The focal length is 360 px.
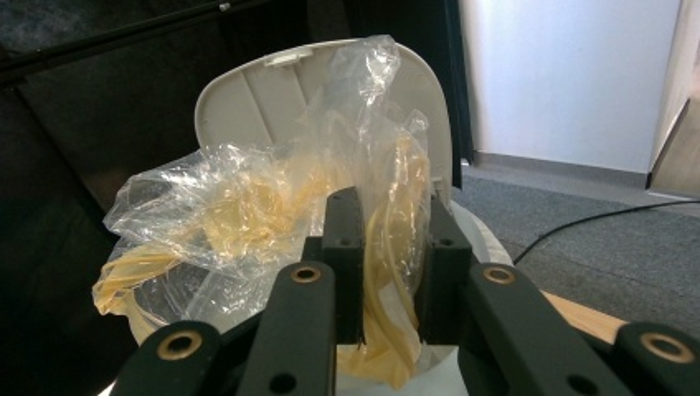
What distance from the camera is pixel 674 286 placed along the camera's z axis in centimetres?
107.5

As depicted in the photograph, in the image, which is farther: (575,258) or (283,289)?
(575,258)

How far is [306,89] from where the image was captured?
223 millimetres

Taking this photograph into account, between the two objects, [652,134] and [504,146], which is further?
[504,146]

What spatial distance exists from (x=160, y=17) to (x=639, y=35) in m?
1.499

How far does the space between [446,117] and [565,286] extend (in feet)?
3.959

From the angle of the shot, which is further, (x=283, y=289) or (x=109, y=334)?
(x=109, y=334)

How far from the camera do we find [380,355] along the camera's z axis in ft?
0.286

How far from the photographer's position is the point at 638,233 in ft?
4.162

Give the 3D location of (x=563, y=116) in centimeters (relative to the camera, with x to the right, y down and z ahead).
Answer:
(88.6, -33.6, 147.4)

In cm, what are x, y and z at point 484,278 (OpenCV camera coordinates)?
(2.7, 1.6, 7.1)

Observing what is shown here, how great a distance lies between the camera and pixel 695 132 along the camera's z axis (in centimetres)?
162.5

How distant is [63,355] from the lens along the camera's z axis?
101.1 centimetres

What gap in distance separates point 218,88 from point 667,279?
4.638ft

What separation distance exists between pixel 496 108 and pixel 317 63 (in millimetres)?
1617

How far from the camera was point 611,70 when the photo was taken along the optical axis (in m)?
1.283

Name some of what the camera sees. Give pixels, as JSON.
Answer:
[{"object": "bag", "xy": [273, 215]}]

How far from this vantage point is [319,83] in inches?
8.66
